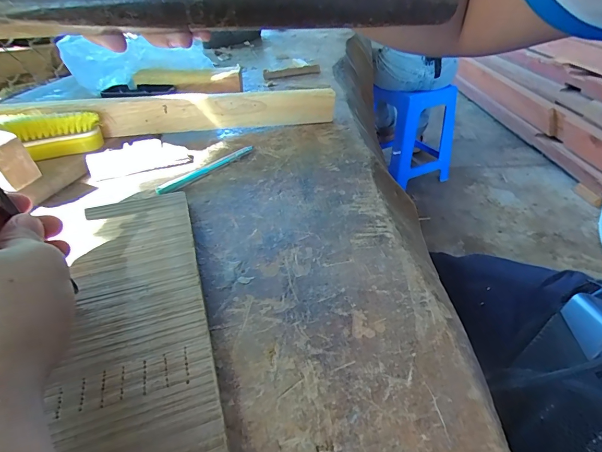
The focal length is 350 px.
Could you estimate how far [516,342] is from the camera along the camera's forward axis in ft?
1.156

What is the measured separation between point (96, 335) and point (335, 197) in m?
0.225

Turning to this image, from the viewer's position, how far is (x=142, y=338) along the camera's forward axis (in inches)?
7.78

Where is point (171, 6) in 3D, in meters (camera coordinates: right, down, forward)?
(-0.070, -0.120, 0.192)

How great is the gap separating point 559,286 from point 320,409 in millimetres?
358

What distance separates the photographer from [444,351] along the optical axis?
20.4 cm

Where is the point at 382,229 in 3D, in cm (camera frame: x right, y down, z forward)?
(6.9, 0.3, 29.8)

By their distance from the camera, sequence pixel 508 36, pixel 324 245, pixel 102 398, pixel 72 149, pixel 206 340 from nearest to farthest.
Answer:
pixel 102 398 < pixel 206 340 < pixel 324 245 < pixel 508 36 < pixel 72 149

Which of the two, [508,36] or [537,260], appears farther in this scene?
[537,260]

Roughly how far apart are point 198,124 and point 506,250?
124.6 centimetres

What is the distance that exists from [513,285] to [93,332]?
444mm

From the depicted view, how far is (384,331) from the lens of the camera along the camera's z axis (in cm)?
21.6

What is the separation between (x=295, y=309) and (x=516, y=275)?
0.355 m

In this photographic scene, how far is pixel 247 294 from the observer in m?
0.242

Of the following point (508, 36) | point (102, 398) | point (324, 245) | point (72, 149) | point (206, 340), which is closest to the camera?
point (102, 398)

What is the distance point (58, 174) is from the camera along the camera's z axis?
13.79 inches

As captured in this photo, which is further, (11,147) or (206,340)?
(11,147)

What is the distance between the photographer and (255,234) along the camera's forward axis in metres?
0.297

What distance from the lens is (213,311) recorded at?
229 mm

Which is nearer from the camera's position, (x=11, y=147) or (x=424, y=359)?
(x=424, y=359)

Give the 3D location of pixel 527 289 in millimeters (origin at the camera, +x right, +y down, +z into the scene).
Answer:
(268, 75, 417)

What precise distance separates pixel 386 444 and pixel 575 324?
20.9 centimetres

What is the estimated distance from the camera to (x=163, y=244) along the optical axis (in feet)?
0.865
